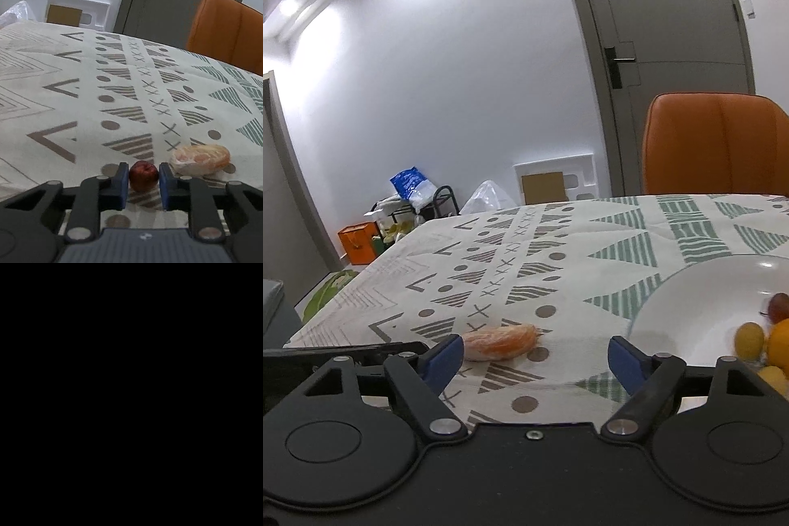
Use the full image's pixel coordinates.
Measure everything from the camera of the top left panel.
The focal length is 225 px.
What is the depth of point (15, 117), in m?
0.181
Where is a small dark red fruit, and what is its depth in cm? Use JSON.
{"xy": [143, 175], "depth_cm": 14.0}
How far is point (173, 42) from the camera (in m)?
1.665
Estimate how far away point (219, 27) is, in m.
0.667
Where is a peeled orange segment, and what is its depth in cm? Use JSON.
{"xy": [200, 159], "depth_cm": 19.5}
